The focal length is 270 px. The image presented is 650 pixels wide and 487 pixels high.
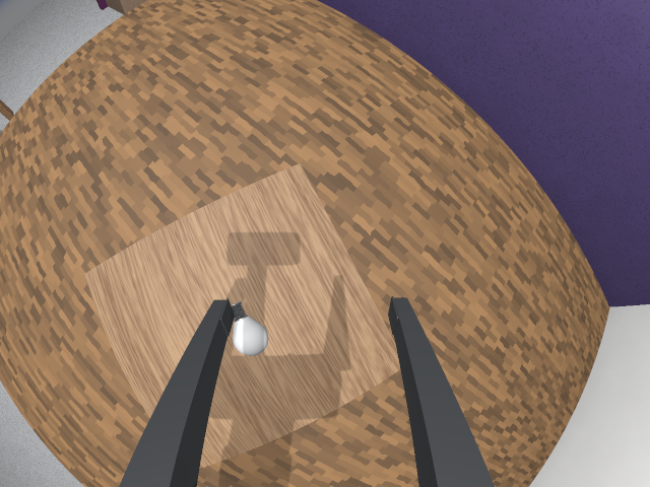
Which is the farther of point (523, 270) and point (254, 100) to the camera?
point (523, 270)

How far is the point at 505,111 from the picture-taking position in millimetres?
366

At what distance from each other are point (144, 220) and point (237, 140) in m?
0.15

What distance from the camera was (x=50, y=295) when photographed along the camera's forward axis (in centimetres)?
23.2

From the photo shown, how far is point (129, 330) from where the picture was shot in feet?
0.83

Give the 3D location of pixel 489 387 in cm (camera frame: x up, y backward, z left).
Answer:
(-21.7, -32.2, -24.8)

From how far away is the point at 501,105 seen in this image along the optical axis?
1.190 feet

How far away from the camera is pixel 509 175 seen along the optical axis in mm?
399

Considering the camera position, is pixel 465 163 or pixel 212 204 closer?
pixel 212 204

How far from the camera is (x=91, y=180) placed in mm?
271

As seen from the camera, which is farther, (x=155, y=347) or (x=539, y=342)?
(x=539, y=342)

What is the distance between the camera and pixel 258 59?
34.7 centimetres

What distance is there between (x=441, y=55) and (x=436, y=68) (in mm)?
32

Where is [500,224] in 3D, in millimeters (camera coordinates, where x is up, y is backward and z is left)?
(30, -373, -279)

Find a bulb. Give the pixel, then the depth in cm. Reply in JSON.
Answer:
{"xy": [248, 333], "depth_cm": 24.8}

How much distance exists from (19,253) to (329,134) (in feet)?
1.67

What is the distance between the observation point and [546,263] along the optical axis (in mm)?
385

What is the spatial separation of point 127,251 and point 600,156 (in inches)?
27.93
